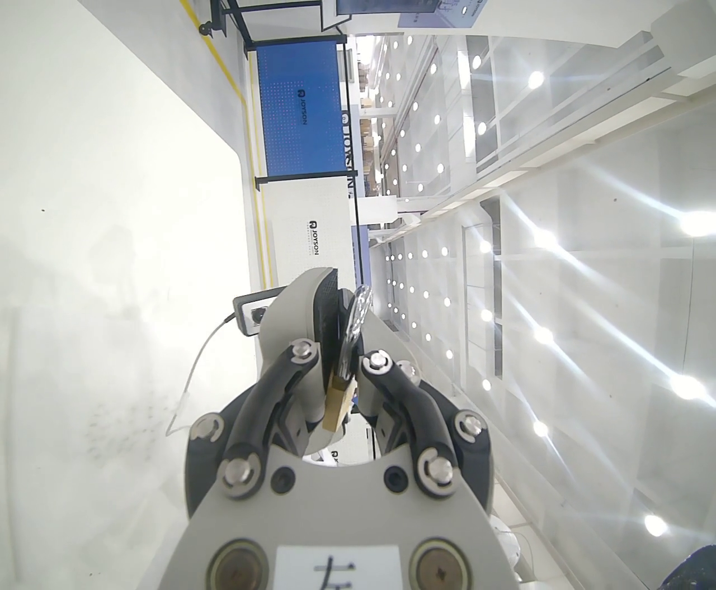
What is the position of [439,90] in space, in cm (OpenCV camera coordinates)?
(216.4, -482.1, 606.6)

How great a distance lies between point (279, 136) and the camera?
2.959m

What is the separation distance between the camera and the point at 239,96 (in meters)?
2.548

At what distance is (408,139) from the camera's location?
7264 mm

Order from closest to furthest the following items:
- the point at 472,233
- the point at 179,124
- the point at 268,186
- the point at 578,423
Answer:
the point at 179,124
the point at 268,186
the point at 578,423
the point at 472,233

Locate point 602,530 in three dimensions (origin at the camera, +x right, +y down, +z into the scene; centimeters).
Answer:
(434.5, 402.5, 398.5)

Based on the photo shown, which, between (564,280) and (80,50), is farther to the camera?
(564,280)

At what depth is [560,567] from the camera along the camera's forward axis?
449.3cm

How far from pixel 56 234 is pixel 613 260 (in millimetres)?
5868

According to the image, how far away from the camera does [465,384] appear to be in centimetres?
673.8

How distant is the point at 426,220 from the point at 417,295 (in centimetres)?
219.4

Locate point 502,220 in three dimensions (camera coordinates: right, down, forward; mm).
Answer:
(3258, -1582, 5560)

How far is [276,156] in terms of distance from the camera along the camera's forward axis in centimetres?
299.7

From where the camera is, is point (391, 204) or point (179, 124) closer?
point (179, 124)

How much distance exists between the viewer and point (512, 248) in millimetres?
5440

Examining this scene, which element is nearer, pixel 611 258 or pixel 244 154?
pixel 244 154

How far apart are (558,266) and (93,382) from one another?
19.961 ft

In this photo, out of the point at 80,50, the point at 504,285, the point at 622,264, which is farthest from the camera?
the point at 504,285

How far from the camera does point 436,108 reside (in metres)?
6.209

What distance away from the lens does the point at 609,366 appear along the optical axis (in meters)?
4.013

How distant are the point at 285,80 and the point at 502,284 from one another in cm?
534.3

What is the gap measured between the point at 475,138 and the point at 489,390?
5751 millimetres

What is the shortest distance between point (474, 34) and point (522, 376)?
225.33 inches
